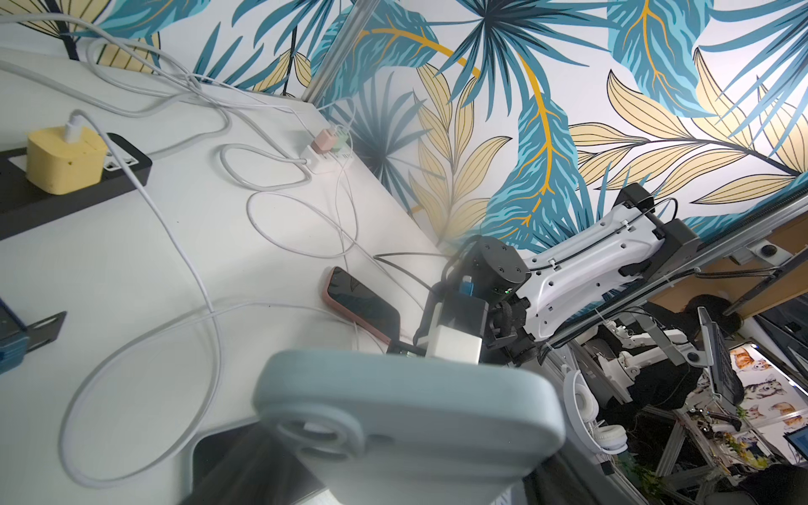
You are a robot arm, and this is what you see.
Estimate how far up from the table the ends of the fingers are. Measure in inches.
9.4 inches
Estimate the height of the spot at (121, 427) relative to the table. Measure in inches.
0.0 inches
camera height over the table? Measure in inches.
12.3 inches
